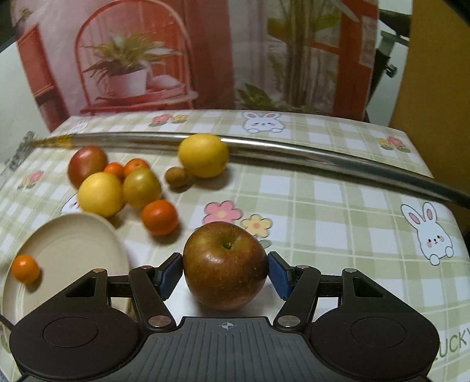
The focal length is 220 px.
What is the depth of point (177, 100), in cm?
59.9
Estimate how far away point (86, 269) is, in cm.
19.2
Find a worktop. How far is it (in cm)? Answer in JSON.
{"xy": [337, 212], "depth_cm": 22.1}
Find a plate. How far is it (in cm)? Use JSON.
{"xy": [67, 249], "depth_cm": 20.8}
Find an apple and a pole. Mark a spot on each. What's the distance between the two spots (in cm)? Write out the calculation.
Apple: pixel (225, 269), depth ≈ 11.9 cm
Pole: pixel (294, 152), depth ≈ 25.5 cm
Difference in the image plane ≈ 13.1 cm
Depth difference = 25.5 − 11.9 = 13.6 cm
Straight-line distance = √(difference in the image plane² + depth difference²) = √(13.1² + 13.6²) = 18.9 cm
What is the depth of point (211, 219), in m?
0.231
